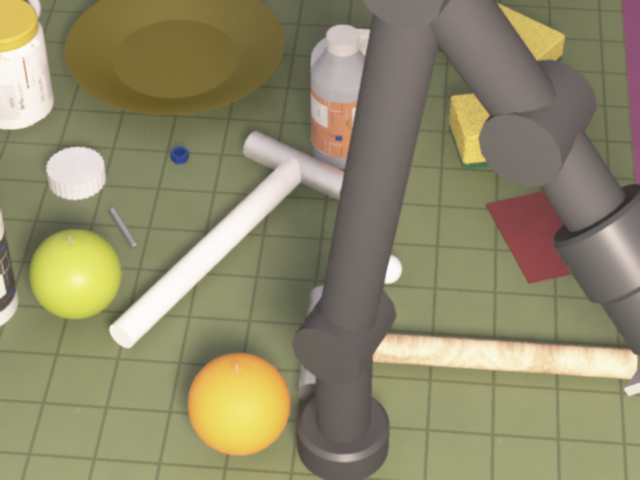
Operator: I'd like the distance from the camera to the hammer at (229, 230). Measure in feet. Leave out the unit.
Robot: 4.7
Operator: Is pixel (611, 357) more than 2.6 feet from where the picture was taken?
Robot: yes
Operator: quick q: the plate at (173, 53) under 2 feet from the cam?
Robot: no
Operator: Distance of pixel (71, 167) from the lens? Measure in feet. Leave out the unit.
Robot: 4.9
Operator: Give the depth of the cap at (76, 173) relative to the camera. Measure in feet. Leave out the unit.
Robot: 4.9
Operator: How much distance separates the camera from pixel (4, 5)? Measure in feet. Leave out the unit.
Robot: 5.0
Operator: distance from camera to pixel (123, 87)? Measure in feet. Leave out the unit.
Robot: 5.2
